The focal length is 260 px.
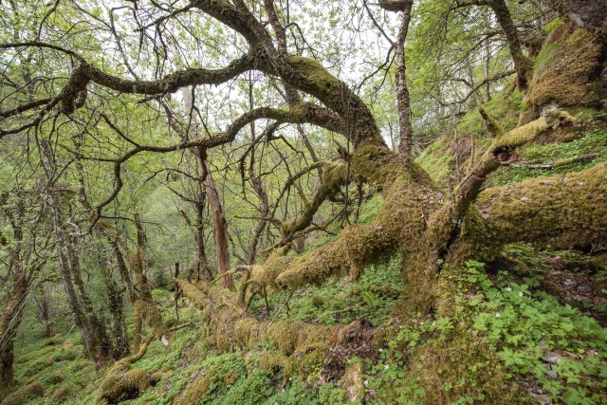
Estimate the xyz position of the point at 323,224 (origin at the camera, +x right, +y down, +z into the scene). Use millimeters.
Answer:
(367, 393, 4652)

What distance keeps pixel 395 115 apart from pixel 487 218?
46.7ft

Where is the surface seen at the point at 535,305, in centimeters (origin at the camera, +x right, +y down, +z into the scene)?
(165, 73, 183)

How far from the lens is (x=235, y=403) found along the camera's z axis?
2.96 metres

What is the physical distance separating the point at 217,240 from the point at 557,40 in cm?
930

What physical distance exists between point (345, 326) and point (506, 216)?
1.95 metres

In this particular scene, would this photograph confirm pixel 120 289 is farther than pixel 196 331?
Yes

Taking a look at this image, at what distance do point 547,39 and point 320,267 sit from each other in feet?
26.1

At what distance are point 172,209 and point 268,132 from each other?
17384 mm

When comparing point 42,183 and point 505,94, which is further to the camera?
point 505,94

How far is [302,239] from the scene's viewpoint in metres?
10.2

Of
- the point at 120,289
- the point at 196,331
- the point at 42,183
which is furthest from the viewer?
the point at 120,289

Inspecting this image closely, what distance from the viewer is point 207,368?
4047mm

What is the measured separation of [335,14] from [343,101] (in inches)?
125

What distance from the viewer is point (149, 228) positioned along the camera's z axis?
1520 centimetres

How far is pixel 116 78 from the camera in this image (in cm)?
304

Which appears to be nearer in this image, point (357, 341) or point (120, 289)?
point (357, 341)

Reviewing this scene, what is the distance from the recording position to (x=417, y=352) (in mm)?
2039

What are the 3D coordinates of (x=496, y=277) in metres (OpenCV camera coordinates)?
(1.64, 0.64, 2.20)

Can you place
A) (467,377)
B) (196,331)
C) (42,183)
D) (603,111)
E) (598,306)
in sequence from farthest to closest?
(196,331) → (42,183) → (603,111) → (598,306) → (467,377)

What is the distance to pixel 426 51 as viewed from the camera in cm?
545

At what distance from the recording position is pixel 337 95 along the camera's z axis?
3.44m

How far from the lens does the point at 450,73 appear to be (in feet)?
19.9
